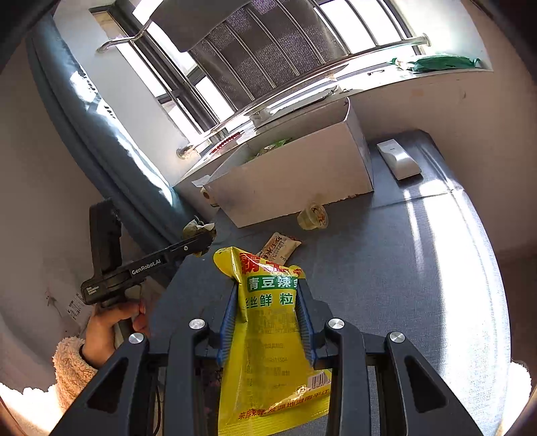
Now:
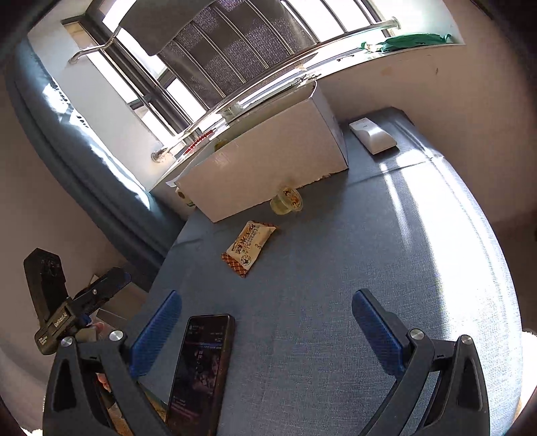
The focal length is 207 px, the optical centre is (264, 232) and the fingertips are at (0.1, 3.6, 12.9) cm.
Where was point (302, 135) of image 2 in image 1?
[332, 157]
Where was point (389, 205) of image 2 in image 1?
[408, 233]
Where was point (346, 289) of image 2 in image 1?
[361, 309]
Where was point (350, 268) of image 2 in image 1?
[367, 289]
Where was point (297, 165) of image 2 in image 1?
[325, 183]
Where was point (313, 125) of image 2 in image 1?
[344, 146]
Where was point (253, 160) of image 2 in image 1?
[283, 173]
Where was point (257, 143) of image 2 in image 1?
[288, 160]
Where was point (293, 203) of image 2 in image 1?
[320, 221]
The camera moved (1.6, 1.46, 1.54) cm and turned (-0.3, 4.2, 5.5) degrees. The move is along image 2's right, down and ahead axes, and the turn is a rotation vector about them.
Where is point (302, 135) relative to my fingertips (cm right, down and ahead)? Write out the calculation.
Same point in image 1: (332, 157)
Lens distortion: small
Corrected for the turn = (332, 157) rotated by (0.3, -4.2, -5.5) degrees = (308, 152)
Shift in y = 152 - 135 = 17 px
Pixels from centre = 152 - 232 = -80 px
Depth = (focal length * move down - pixels from centre * move ahead) / shift = (207 * 1.46 - (-80) * 1.54) / 17 = (302.22 - (-123.2)) / 17 = 425.42 / 17 = 25.0 cm
Right of the camera ≈ 5.1 cm
Down from the camera ≈ -12.7 cm
From the fingertips = (right, down, depth) - fingertips = (5.1, -12.7, 25.0) - (0.1, 3.6, 12.9) = (5.0, -16.3, 12.1) cm
If I closed now, would that point be between the fingertips? no
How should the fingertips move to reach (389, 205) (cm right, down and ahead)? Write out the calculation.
Same point in image 1: (408, 233)
Lens distortion: too large to triangulate
Estimated depth ≈ 19.6 cm
Right of the camera ≈ 13.7 cm
Down from the camera ≈ -3.0 cm
From the fingertips = (right, down, depth) - fingertips = (13.7, -3.0, 19.6) - (0.1, 3.6, 12.9) = (13.6, -6.6, 6.7) cm
If I closed now, would that point be between the fingertips? no
